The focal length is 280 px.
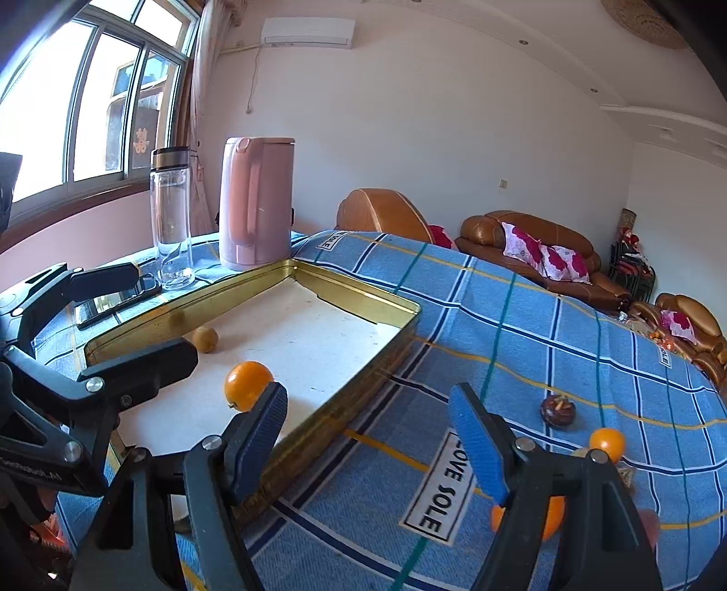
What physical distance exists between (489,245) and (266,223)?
2.291 metres

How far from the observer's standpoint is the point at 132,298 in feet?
0.982

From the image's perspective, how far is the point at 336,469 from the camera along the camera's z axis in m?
0.166

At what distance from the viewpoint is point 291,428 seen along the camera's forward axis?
186 millimetres

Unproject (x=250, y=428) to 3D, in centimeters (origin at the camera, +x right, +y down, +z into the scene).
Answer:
(-3.9, 3.9, 8.2)

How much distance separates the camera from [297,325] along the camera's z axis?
0.997 feet

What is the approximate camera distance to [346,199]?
1.733 m

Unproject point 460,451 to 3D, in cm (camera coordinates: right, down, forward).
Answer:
(7.3, 10.6, 18.8)

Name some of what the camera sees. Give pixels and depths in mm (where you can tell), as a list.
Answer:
- gold-rimmed tray (364, 300): 324 mm
- phone (118, 300)
- small brown fruit (205, 339): 233 mm
- pink kettle (255, 202): 379 mm
- dark fruit (558, 410): 206 mm
- clear glass bottle (171, 214)

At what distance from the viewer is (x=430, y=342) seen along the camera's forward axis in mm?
320

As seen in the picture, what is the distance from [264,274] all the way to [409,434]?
9.86 inches

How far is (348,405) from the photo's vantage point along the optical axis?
0.599 ft

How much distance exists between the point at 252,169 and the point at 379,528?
1.364 feet

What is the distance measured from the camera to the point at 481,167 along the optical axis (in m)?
2.311

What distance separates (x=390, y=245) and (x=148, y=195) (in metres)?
1.669

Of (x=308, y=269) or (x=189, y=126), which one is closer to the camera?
(x=308, y=269)

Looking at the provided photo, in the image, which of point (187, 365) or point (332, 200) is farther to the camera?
point (332, 200)

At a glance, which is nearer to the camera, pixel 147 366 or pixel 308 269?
pixel 147 366
